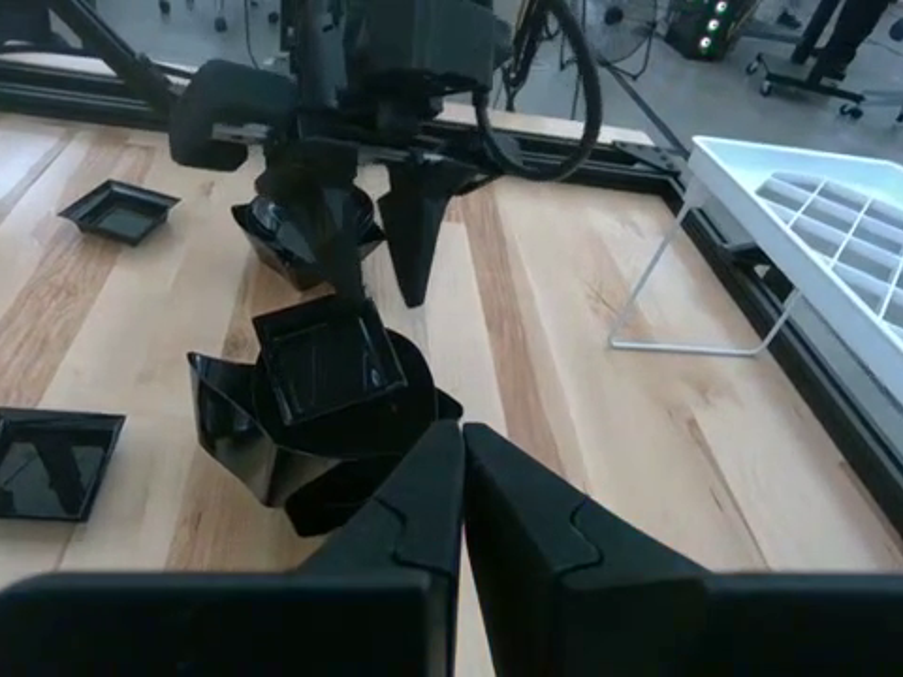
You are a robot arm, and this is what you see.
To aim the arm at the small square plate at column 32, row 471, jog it 0.190 metres left and 0.105 metres down.
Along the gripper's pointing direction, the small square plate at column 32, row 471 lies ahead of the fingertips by 0.153 metres.
